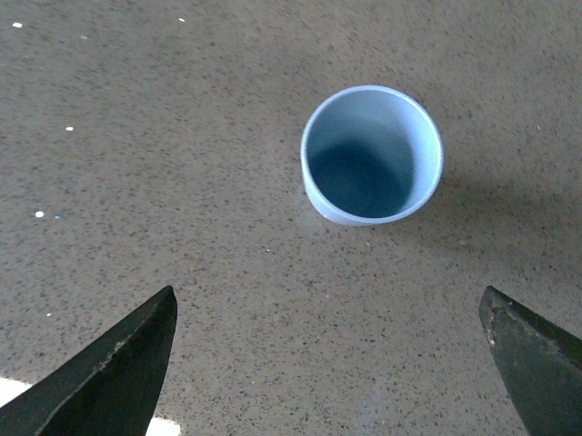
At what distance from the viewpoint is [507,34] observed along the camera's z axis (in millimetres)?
327

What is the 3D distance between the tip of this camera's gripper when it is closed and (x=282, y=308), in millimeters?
192

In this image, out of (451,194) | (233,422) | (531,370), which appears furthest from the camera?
(451,194)

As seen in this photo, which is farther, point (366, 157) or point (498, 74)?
point (498, 74)

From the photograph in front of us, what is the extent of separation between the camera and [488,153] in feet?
1.02

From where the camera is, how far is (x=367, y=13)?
327mm

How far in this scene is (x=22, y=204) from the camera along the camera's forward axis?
0.29 metres

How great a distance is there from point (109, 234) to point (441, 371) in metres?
0.28

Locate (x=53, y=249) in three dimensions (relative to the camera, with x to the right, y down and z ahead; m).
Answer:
(-0.190, 0.021, 0.288)

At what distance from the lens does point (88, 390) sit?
0.06m

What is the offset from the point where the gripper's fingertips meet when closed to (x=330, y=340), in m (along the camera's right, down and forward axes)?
(0.022, 0.070, 0.183)

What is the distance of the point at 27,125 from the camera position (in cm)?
30.3

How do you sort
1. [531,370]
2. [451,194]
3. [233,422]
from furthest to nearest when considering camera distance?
[451,194]
[233,422]
[531,370]

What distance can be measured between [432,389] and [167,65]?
34.6 cm

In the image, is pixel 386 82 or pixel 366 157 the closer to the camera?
pixel 366 157

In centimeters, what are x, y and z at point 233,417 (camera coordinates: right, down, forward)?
(-4.4, 14.8, 27.5)

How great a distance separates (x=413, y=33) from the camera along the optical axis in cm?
32.5

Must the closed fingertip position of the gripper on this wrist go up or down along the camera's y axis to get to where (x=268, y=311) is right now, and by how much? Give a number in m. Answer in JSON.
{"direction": "down", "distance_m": 0.048}

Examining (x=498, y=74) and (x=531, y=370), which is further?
(x=498, y=74)

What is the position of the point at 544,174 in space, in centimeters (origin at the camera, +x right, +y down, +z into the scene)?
(21.8, -4.2, 30.9)

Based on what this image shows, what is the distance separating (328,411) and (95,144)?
0.29 metres

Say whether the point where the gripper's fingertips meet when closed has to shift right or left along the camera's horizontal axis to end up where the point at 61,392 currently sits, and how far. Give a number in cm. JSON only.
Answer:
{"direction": "left", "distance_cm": 4.9}

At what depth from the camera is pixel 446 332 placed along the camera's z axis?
11.37 inches

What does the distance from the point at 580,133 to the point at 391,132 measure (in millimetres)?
204

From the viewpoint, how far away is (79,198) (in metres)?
0.29

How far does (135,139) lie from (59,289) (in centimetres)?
13.4

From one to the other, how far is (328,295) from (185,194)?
0.14 metres
